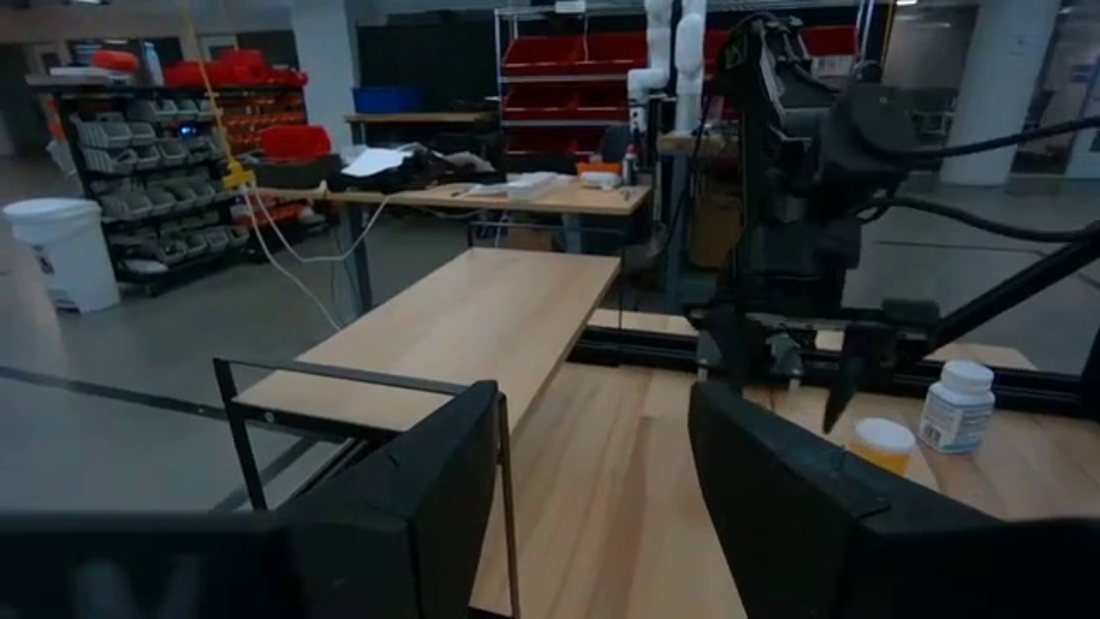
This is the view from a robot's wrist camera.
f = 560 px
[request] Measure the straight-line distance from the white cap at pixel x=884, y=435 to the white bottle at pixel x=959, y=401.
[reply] Approximately 12.8 centimetres
